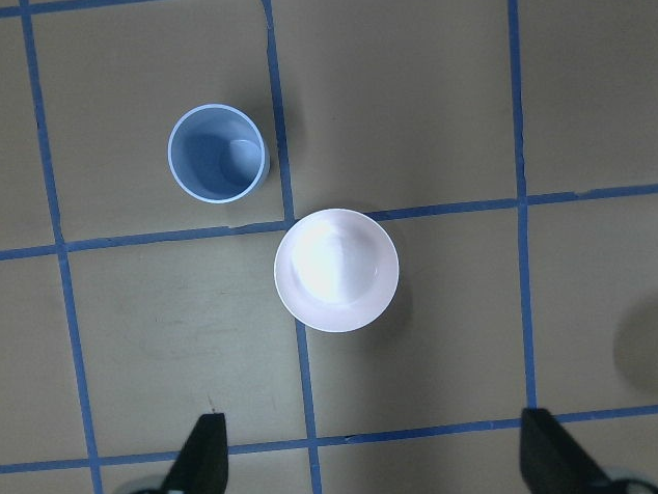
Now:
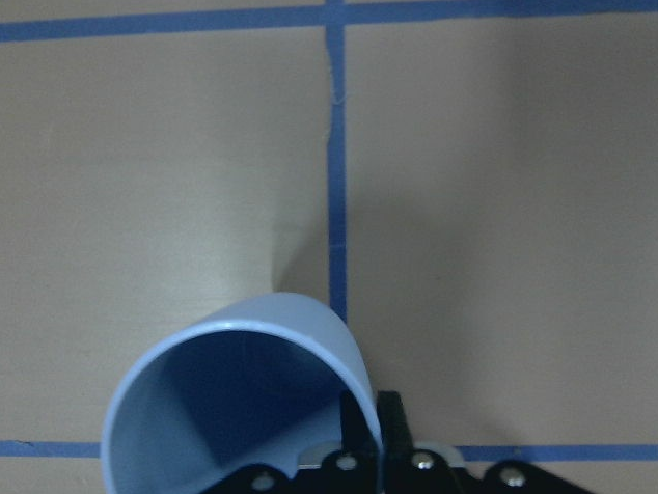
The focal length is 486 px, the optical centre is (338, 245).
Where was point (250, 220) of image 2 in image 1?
[211, 81]
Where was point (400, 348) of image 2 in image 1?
[301, 148]
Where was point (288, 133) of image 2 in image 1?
[227, 30]
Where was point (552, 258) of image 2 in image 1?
[375, 88]
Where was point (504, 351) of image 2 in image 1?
[358, 143]
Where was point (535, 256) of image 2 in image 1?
[366, 87]
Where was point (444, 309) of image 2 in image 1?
[322, 122]
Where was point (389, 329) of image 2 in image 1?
[294, 137]
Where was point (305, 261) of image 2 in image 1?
[243, 101]
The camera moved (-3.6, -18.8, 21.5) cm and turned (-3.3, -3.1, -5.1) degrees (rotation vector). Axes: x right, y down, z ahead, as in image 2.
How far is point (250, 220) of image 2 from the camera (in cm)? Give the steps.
Match in image 1: (211, 81)
Lens distortion: small
Without the rotation = (211, 81) rotated by (3.3, 3.1, 5.1) degrees = (253, 42)
Parallax in y = 42 - 220 = -178 px
Pixels from centre = 42 - 245 = -203 px
Depth = (focal length * move down - pixels from centre * move ahead) / parallax = (486 * (-18.8) - (-203) * 21.5) / (-178) = (-9136.8 - (-4364.5)) / (-178) = -4772.3 / (-178) = 26.8 cm
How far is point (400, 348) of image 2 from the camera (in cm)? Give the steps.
Match in image 1: (301, 148)
Lens distortion: small
Without the rotation = (301, 148) rotated by (3.3, 3.1, 5.1) degrees = (337, 117)
Parallax in y = 117 - 348 = -231 px
Pixels from centre = 117 - 245 = -128 px
Depth = (focal length * move down - pixels from centre * move ahead) / parallax = (486 * (-18.8) - (-128) * 21.5) / (-231) = (-9136.8 - (-2752)) / (-231) = -6384.8 / (-231) = 27.6 cm
